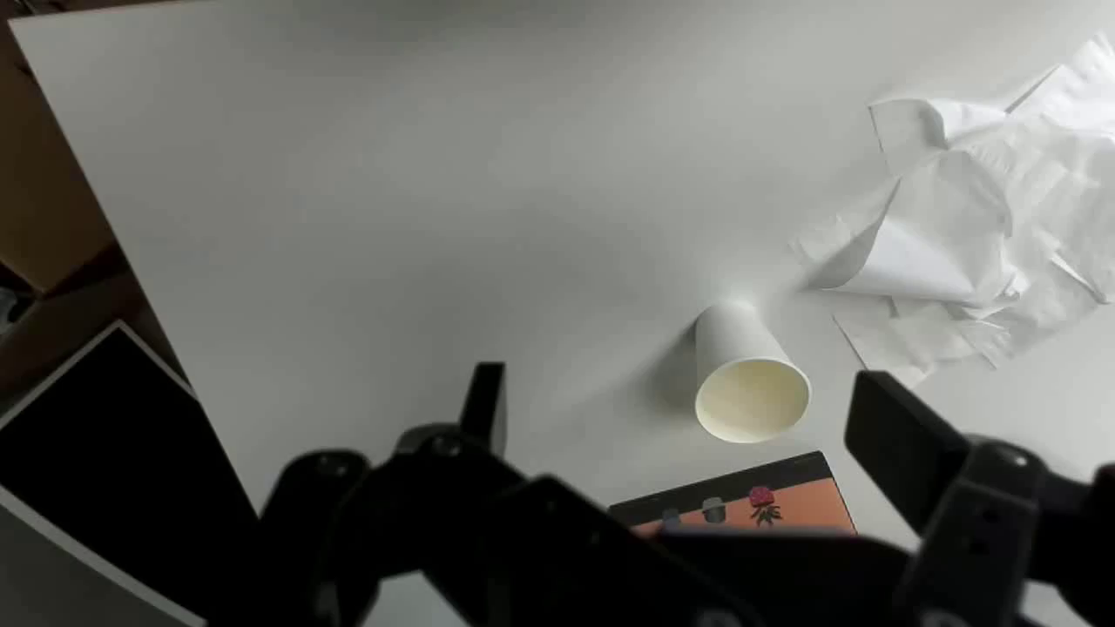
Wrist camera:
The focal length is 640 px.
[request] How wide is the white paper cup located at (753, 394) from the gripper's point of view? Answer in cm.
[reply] Probably around 8.3 cm.
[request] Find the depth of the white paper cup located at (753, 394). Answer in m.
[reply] Close to 0.557 m.
